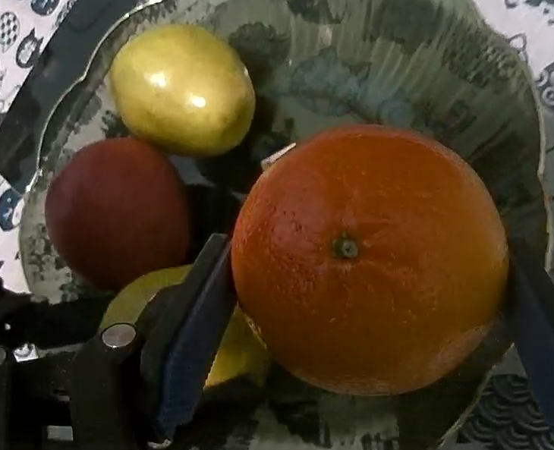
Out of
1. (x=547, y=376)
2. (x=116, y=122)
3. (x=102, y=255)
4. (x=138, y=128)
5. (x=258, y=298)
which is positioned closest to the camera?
(x=547, y=376)

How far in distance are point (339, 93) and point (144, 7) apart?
4.66 inches

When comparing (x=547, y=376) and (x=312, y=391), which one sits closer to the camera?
(x=547, y=376)

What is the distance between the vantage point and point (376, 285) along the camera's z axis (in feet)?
0.288

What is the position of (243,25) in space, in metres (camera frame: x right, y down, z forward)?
(-0.022, -0.113, 0.253)

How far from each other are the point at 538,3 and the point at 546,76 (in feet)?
0.134

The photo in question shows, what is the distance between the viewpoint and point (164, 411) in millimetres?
77

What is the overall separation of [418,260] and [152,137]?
0.160 meters

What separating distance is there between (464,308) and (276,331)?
39 millimetres

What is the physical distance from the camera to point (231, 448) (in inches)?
7.97

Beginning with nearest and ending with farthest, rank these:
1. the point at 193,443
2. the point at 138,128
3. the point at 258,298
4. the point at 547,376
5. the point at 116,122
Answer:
1. the point at 547,376
2. the point at 258,298
3. the point at 193,443
4. the point at 138,128
5. the point at 116,122

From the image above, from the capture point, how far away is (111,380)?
0.075 meters

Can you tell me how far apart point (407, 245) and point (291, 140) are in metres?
0.151

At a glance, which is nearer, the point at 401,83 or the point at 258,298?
the point at 258,298

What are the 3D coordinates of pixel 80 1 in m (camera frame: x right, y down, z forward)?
(-0.161, -0.161, 0.313)

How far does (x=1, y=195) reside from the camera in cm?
30.5

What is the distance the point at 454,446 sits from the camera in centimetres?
15.2

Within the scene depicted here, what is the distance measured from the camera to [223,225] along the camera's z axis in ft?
0.773

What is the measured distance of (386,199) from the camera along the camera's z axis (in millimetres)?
91

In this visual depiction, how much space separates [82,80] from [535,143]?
0.231 m

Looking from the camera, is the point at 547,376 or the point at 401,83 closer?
the point at 547,376

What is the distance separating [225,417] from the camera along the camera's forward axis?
5.85 inches

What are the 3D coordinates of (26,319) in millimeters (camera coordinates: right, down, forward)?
(-100, 42, 165)
